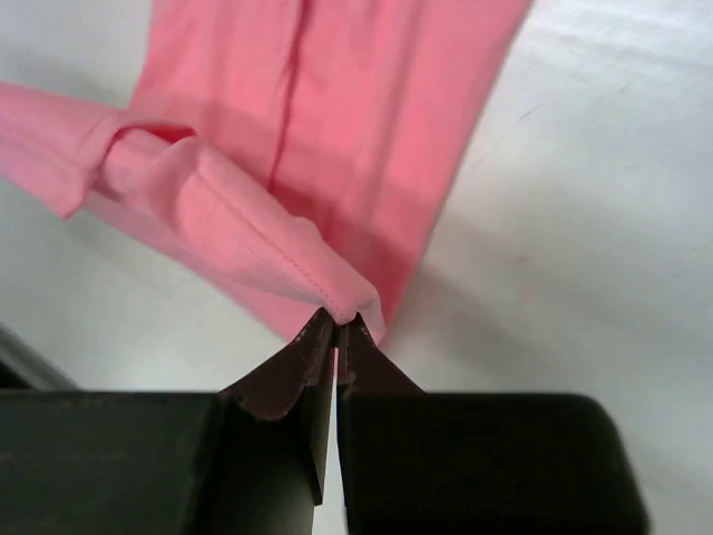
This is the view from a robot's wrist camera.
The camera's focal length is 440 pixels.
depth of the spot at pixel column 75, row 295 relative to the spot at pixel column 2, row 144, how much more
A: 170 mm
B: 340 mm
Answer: A
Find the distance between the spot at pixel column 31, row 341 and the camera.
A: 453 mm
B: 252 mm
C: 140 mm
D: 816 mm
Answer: A
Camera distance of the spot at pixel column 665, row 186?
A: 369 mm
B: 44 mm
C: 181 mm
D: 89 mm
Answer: C
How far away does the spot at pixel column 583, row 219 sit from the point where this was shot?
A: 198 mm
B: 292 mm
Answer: A
